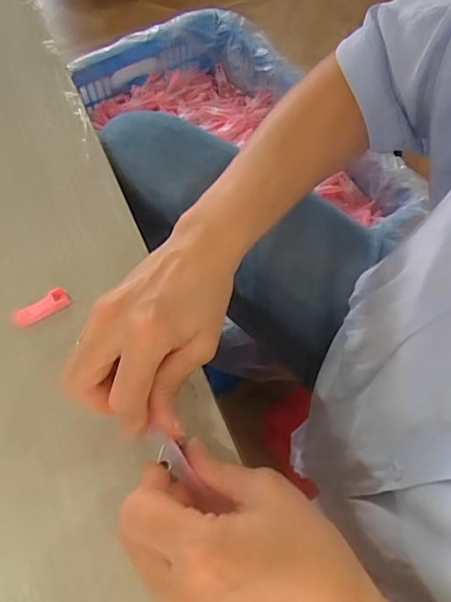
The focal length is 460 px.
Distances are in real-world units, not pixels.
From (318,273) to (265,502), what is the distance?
0.758 feet

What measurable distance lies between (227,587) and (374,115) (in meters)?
0.28

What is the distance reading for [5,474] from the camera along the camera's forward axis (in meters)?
0.29

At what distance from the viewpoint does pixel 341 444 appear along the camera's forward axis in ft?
1.20

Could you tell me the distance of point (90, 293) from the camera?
1.073 ft

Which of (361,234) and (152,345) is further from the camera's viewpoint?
(361,234)

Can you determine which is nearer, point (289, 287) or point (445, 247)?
point (445, 247)

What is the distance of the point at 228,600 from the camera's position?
0.20 m

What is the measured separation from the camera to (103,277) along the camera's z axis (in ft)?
1.09

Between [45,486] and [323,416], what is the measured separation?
23.8cm

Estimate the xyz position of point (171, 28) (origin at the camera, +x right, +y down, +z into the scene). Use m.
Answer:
(-0.117, -0.593, 0.955)

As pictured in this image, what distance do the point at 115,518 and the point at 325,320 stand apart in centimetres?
23.7

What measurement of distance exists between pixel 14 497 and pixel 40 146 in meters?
0.27

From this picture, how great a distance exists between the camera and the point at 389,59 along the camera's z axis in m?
0.29

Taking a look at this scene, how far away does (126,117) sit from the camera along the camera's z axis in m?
0.39

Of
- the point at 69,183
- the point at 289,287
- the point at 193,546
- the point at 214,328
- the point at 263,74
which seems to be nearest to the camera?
the point at 193,546

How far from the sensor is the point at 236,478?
247 mm

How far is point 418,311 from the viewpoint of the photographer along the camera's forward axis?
24.1 centimetres

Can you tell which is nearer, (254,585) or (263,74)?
(254,585)

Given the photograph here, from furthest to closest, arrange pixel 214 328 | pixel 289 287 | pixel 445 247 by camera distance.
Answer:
1. pixel 289 287
2. pixel 214 328
3. pixel 445 247

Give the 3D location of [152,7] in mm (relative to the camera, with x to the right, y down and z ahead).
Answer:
(-272, -1080, 1605)

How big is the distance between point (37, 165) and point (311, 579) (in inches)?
13.45

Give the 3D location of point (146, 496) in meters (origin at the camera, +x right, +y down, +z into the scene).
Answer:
(-0.036, 0.088, 0.223)
